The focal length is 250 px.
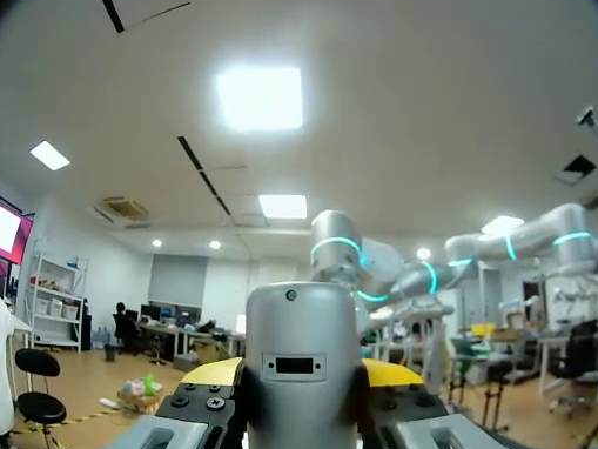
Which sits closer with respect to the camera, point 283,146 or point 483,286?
point 283,146

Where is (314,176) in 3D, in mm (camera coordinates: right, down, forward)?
(168, -537, 2765)

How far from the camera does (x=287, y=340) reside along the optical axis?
3.24 inches

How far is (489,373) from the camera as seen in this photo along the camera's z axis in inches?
93.83

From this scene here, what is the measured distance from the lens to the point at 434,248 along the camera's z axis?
425.0cm

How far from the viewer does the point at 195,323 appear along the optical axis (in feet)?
14.790

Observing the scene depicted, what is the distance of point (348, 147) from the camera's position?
89.44 inches

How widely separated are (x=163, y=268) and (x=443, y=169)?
5560 millimetres

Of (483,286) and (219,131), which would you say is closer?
(219,131)

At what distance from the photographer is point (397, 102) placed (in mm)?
1688

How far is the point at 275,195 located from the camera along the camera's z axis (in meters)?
3.187

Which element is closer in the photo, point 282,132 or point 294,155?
point 282,132

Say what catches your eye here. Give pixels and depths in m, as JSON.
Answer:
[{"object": "probe", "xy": [301, 410], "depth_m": 0.071}]

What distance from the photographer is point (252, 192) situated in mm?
3106

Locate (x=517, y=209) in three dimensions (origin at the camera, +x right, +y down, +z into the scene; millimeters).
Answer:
(3225, -347, 2646)

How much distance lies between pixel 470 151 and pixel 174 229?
4.540 meters

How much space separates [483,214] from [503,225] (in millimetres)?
640

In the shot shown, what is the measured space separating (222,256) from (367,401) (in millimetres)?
5357
